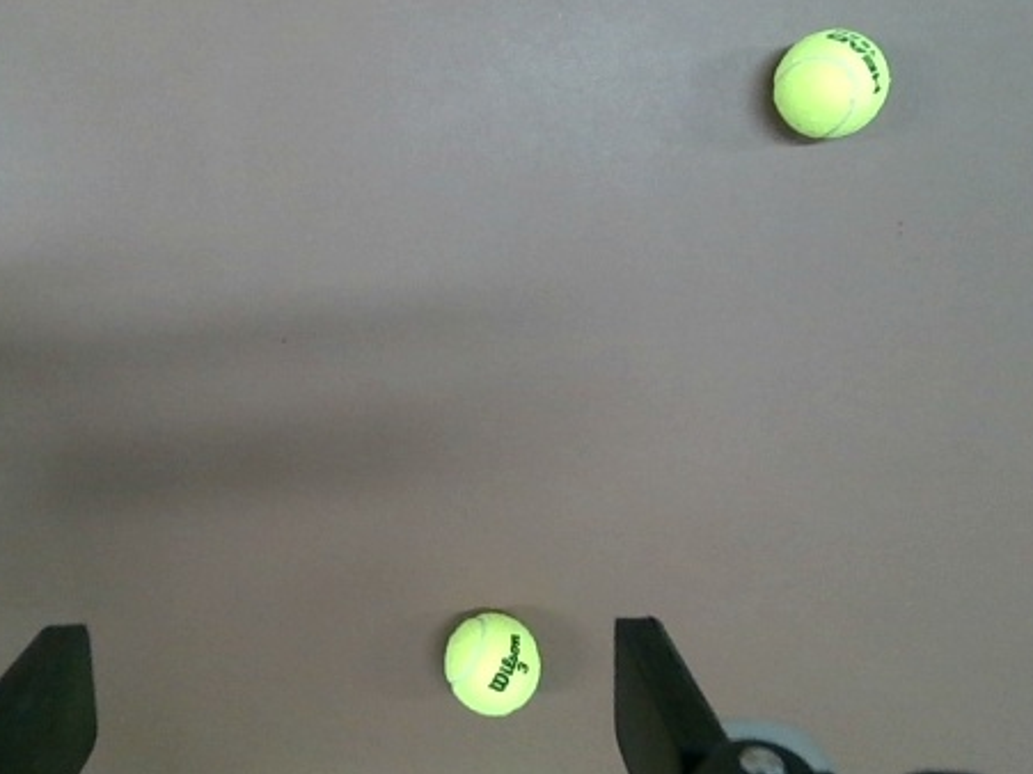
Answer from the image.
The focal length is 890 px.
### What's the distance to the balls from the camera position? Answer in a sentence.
The estimated depth of the balls from the camera is 61.7 cm.

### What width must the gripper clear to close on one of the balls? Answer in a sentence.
To grasp one of the balls, the gripper must open about 7.0 cm.

